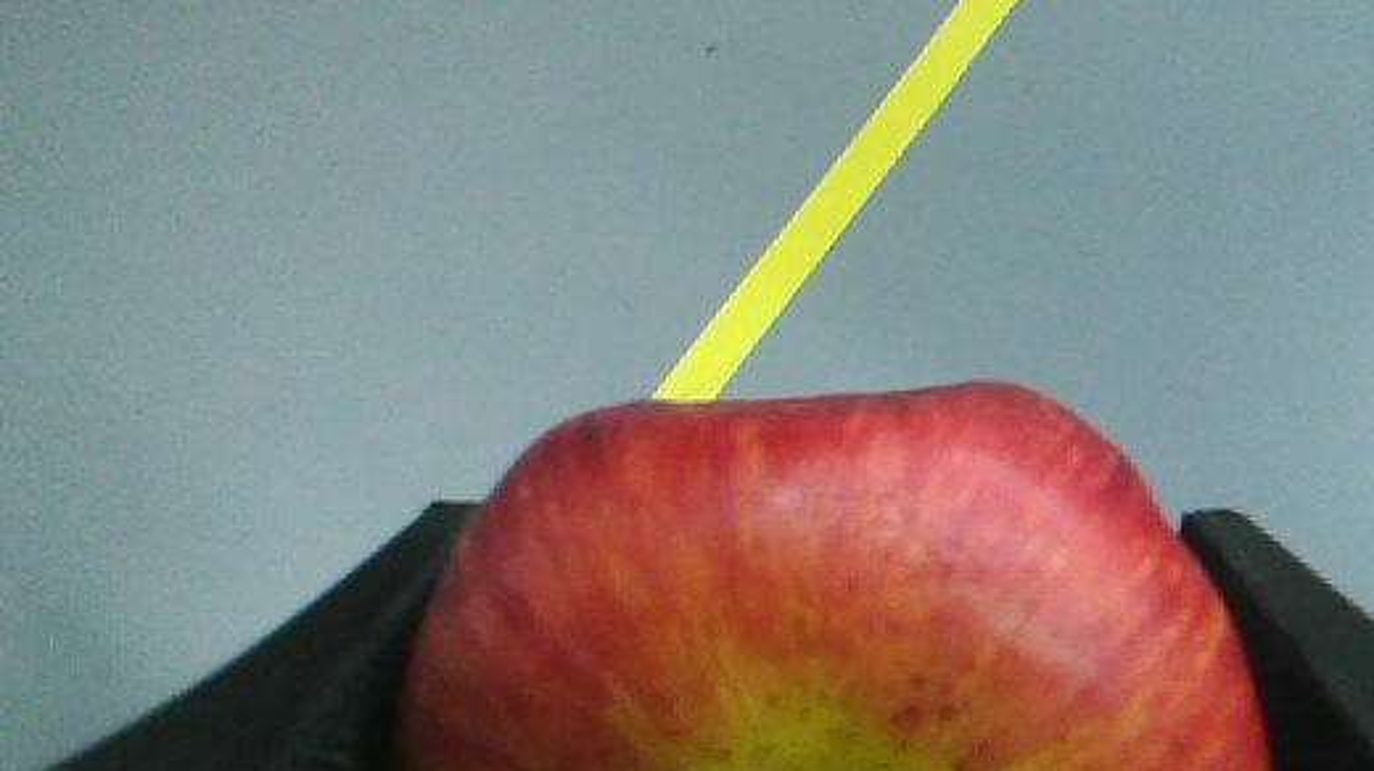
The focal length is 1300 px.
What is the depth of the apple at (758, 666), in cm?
9.5
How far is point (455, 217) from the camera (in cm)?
140.9
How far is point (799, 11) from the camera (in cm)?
147.7
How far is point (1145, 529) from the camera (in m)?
0.101
